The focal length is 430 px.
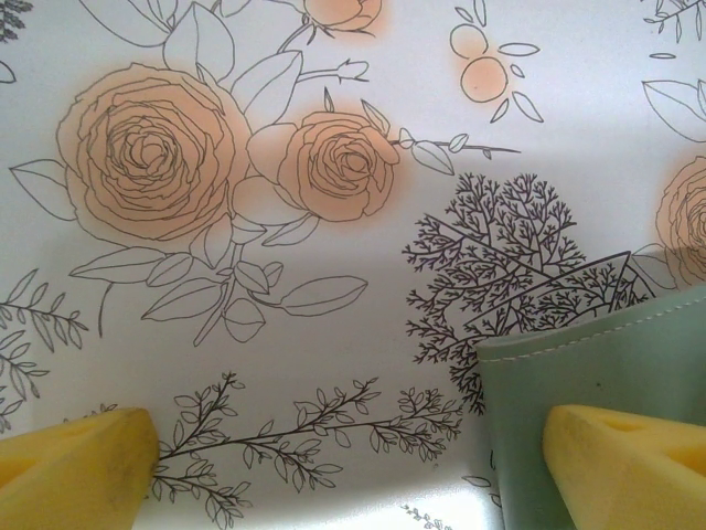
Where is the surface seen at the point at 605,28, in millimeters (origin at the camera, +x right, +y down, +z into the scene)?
(66, -63, 112)

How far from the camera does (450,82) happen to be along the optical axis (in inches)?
4.15

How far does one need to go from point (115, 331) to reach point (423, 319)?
7.0 centimetres

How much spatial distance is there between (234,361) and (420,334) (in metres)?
0.044

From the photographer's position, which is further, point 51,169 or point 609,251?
point 609,251

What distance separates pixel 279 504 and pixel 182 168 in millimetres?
80

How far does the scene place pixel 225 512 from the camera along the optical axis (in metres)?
0.097

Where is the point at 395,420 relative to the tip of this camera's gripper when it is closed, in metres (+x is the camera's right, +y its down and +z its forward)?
(0.008, 0.003, 0.010)

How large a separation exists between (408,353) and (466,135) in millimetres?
56

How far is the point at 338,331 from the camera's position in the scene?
3.98 inches

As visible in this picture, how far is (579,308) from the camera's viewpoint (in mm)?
111

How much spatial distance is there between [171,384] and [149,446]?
13mm

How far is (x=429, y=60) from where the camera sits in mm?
105

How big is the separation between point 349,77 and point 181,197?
0.048 m

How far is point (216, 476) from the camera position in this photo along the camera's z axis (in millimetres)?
97

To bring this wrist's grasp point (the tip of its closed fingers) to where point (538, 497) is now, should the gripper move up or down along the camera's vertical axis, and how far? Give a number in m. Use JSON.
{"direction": "down", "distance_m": 0.019}

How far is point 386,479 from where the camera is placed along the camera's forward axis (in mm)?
103

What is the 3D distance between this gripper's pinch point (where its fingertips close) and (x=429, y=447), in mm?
22

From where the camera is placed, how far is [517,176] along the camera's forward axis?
108 millimetres

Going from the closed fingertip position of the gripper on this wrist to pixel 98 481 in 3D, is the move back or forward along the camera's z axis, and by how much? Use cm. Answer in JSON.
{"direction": "back", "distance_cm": 2.3}

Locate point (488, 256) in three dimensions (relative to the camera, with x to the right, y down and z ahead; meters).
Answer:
(0.033, -0.002, 0.107)

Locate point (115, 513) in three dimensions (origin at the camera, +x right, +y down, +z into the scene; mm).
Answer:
(-43, 44, 76)

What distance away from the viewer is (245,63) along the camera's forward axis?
98mm

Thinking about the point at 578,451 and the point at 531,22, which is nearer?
the point at 578,451
